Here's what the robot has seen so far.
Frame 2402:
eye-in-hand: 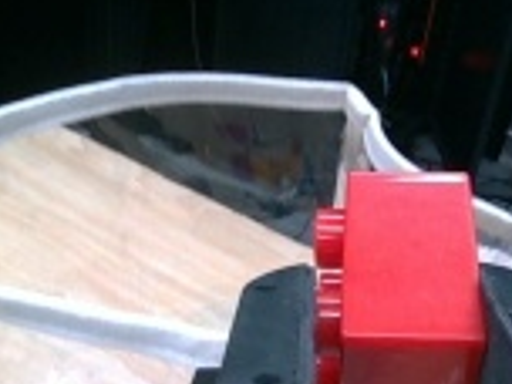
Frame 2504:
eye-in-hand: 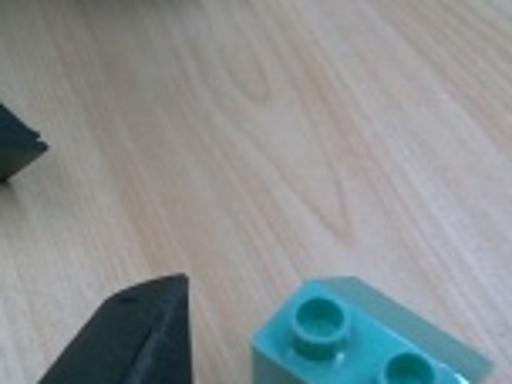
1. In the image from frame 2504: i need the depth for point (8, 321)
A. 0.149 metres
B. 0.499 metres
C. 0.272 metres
A. 0.149 metres
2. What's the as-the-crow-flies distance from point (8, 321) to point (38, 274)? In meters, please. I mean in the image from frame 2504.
0.012 metres.
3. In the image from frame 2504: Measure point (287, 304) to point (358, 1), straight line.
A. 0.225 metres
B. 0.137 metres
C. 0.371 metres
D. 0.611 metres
B. 0.137 metres
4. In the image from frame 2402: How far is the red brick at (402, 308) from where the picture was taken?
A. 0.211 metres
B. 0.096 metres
B. 0.096 metres
